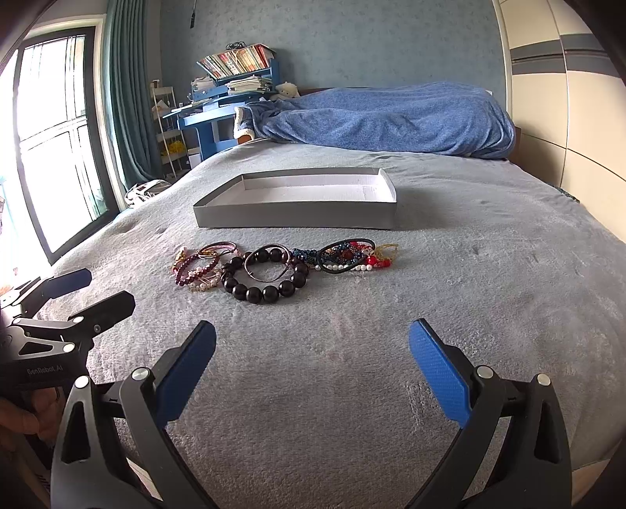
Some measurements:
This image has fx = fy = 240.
Depth estimate for the surface at <243, 56>, please.
131.3 cm.
dist the surface at <243, 56> to the surface at <125, 353>?
201.9 cm.
What's the range from the camera to the surface at <125, 353>?
14.6 cm.
Please give distance of the surface at <475, 99> from the surface at <232, 237>.
119.1 cm.
the surface at <215, 437> or the surface at <204, 238> nearer to camera
The surface at <215, 437>.
Is the surface at <228, 100> more in the foreground than the surface at <475, 99>?
No.
